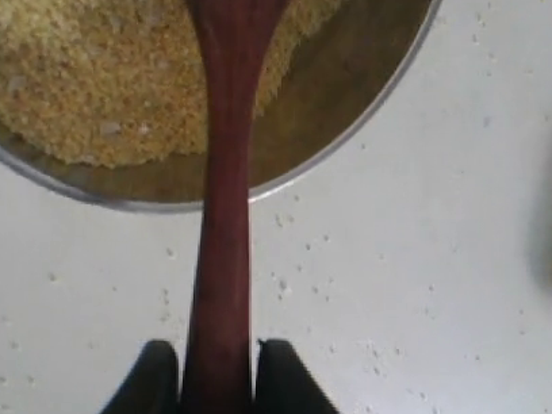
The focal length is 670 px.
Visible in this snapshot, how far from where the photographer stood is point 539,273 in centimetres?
34.3

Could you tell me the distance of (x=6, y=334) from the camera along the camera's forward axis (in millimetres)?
217

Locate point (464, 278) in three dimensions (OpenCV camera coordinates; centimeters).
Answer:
(8.7, 3.3, 31.8)

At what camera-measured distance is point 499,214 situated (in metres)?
0.316

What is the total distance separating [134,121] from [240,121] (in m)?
0.063

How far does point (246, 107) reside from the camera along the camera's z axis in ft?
0.396

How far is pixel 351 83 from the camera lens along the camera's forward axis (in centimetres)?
18.6

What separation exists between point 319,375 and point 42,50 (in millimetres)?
195

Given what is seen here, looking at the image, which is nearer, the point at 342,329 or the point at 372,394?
the point at 342,329

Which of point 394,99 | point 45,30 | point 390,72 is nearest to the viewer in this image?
point 45,30

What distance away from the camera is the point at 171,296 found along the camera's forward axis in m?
0.244

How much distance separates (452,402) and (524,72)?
163 mm

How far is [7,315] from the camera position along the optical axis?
21.5 centimetres

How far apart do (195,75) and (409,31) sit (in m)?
0.058

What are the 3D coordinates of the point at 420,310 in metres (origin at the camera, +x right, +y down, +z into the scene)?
(0.065, 0.047, 0.311)

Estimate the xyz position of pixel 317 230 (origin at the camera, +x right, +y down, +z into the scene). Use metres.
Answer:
(0.016, 0.009, 0.268)

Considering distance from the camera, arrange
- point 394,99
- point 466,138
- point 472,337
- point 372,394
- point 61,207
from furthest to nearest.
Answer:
point 472,337 → point 372,394 → point 466,138 → point 394,99 → point 61,207

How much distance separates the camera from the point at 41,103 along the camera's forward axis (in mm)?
152

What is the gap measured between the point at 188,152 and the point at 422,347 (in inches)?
7.26

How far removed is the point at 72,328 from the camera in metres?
0.228

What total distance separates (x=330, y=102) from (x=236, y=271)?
9.0 centimetres

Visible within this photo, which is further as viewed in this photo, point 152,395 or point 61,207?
point 61,207
